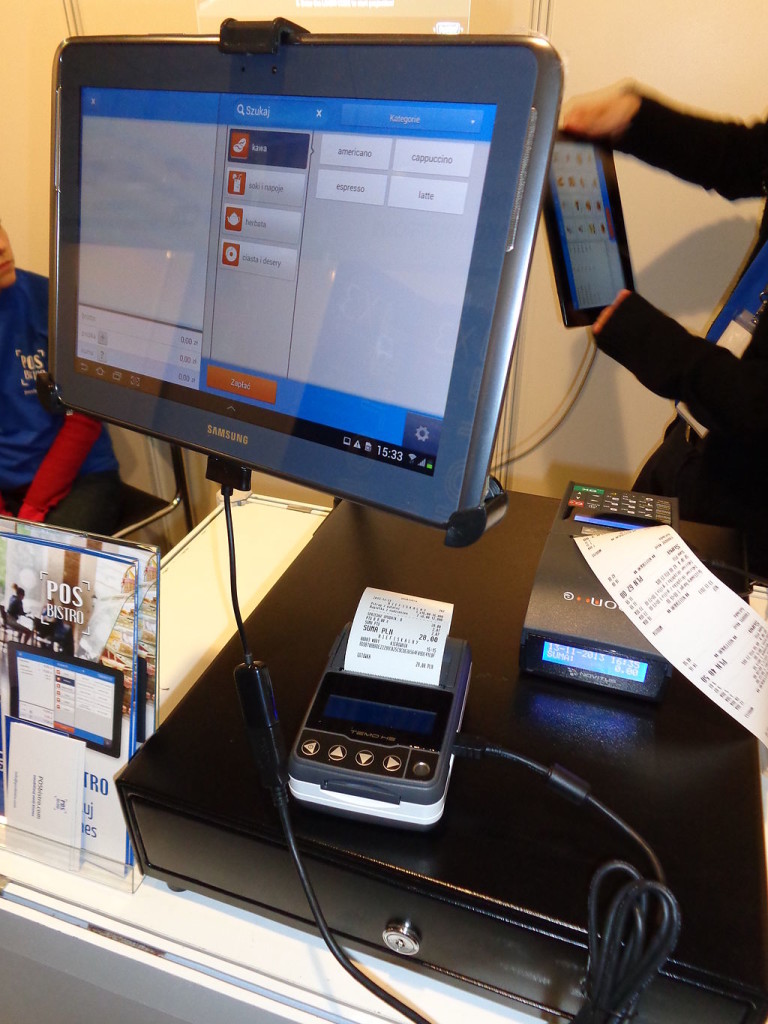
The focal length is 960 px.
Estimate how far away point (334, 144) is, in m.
0.483
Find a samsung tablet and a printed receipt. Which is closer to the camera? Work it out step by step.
Samsung tablet: at (302, 249), depth ≈ 50.1 cm
Printed receipt: at (398, 637), depth ≈ 57.5 cm
Compare the depths: 50.1 < 57.5
Closer: samsung tablet
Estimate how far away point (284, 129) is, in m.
0.494
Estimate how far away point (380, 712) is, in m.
0.547
